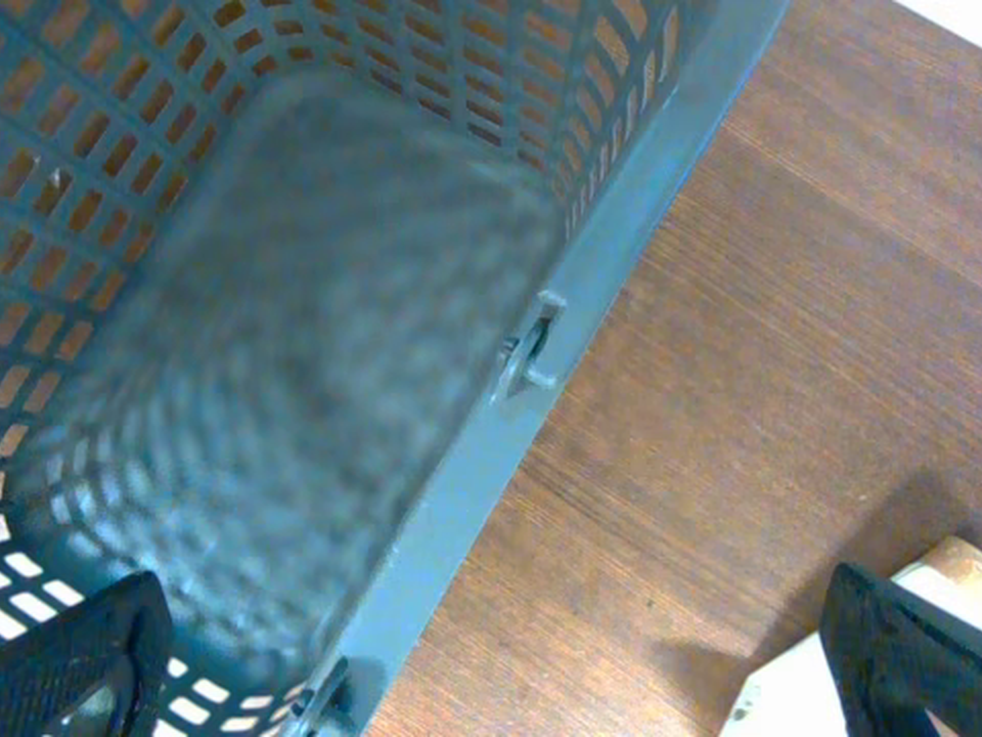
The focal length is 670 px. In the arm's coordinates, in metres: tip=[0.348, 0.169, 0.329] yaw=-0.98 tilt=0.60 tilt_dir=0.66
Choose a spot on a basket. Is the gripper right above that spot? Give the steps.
Basket: pixel (246, 226)
Where the gripper would land: (524, 499)
Error right in the image ≈ -0.179 m
Error up in the image ≈ 0.172 m
Image right, in the arm's axes = (cos(yaw), sin(yaw)) = (cos(-0.98), sin(-0.98)) = (0.557, -0.830)
Image up, in the arm's axes = (-sin(yaw), cos(yaw)) = (0.830, 0.557)
Move = error right × image right + error up × image up = -0.179 × (0.557, -0.830) + 0.172 × (0.830, 0.557) = (0.043, 0.244) m
Goal = tip + move = (0.348, 0.169) + (0.043, 0.244) = (0.391, 0.413) m
Distance to move = √(0.043² + 0.244²) = 0.248 m
Lined up (within 0.02 m)? 0.248 ≥ 0.02, so no
